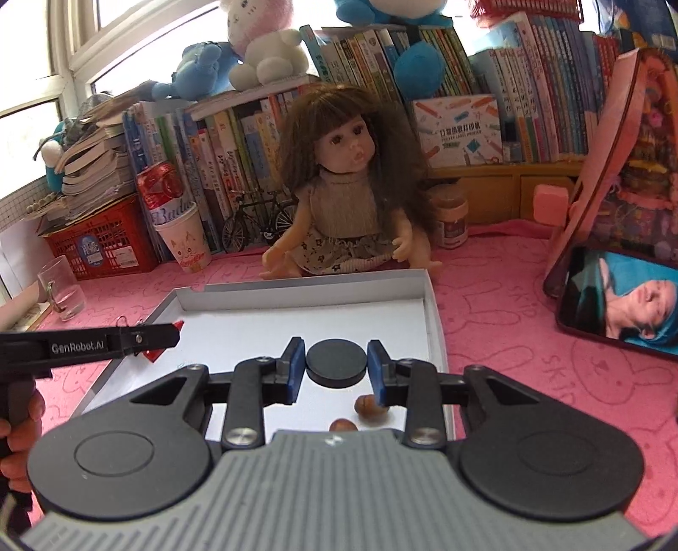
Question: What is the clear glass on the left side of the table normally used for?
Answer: It is normally used for drinking.

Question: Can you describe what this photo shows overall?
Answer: A two-fingered gripper holds a dark round object over a shallow white box on a table with a pink cover. A long-haired doll sits behind the box, in front of rows of books with plush toys on top. A second gripper reaches in from the left, and a phone with a lit screen is on the right.

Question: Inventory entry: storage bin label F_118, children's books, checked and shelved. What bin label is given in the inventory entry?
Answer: F_118

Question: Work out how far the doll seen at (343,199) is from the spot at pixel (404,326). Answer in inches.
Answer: Looks like 6.5 in.

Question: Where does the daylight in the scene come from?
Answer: The windows at the back

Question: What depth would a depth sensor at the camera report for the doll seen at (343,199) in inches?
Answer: The depth is 14.2 in.

